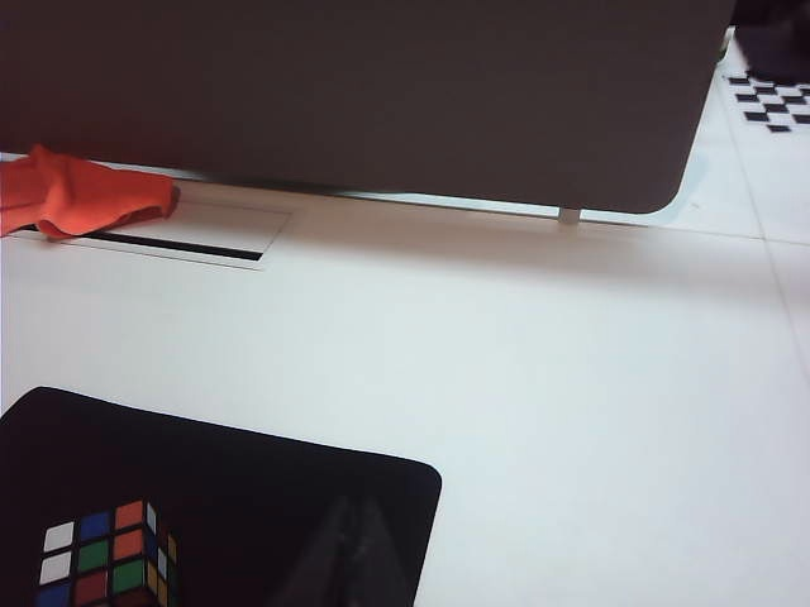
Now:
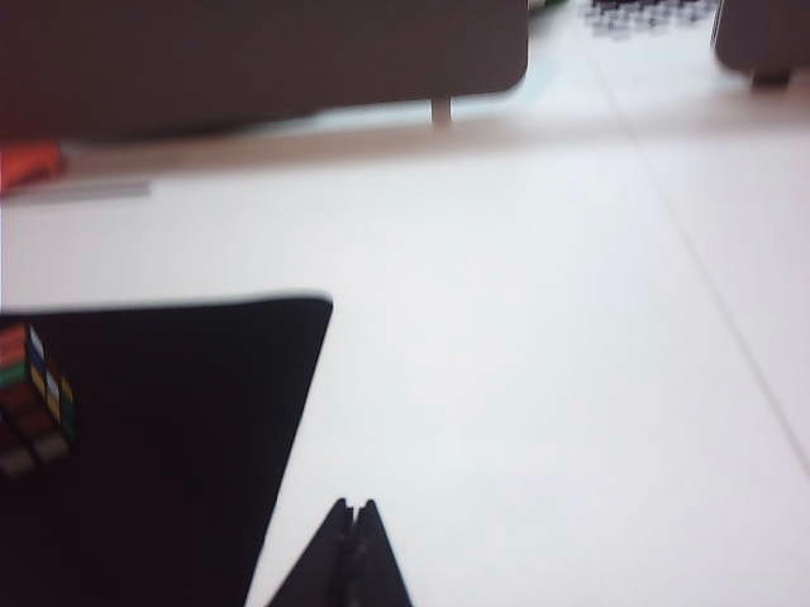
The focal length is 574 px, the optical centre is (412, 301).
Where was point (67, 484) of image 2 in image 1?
out of view
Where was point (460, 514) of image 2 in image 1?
out of view
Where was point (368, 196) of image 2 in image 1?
[484, 322]
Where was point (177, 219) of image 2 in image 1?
[287, 308]
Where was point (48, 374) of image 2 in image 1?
[159, 552]
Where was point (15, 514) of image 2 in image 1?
out of view
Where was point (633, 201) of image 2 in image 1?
[779, 406]
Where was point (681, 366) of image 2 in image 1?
out of view
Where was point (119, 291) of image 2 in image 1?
[226, 403]
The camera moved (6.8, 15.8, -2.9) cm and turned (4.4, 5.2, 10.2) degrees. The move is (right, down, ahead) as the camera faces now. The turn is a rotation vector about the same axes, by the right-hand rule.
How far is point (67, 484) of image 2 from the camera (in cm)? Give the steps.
Match in image 1: out of view, so can't triangulate
Depth ≈ 32.1 cm
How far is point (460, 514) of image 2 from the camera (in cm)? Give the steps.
Match in image 1: out of view, so can't triangulate
Depth ≈ 28.4 cm
